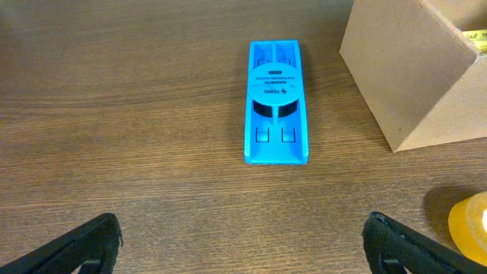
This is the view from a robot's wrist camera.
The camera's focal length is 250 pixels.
Left or right: which way must the jaws travel to line up with the tape roll near 467,218?
That's right.
how far forward must the claw go to be level with the tape roll near 467,218
Give it in mm.
Roughly 52 millimetres.
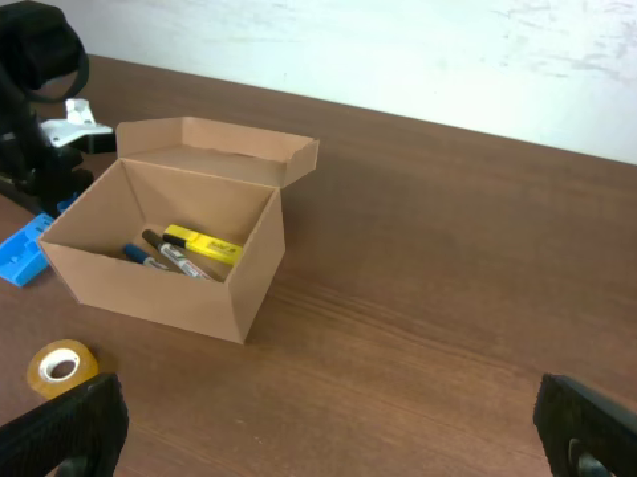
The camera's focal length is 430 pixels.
Left or right: which way must the jaws travel to line up with the tape roll near 63,366?
That's left.
how far forward must the claw go to be level with the tape roll near 63,366
Give it in mm.
Roughly 251 millimetres.
